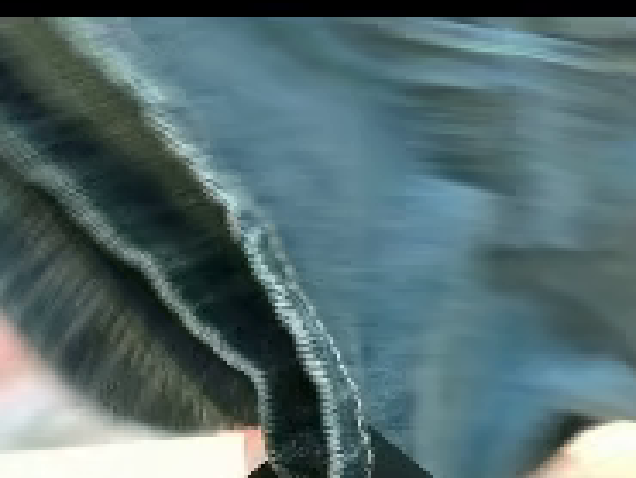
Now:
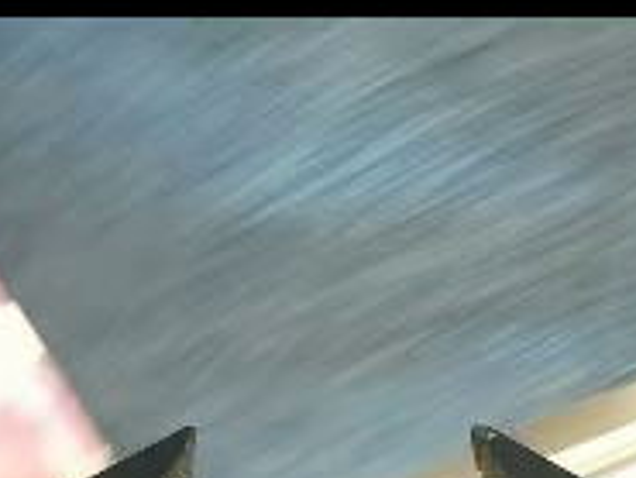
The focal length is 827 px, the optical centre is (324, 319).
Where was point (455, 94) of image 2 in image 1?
out of view
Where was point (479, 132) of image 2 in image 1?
out of view
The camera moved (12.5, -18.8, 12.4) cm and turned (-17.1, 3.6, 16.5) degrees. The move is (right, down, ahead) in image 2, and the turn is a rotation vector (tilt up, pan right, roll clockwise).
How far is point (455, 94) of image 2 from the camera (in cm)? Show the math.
In image 1: out of view, so can't triangulate
Depth by eye: about 32.7 cm
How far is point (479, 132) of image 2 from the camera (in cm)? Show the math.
In image 1: out of view, so can't triangulate
Depth by eye: about 33.5 cm
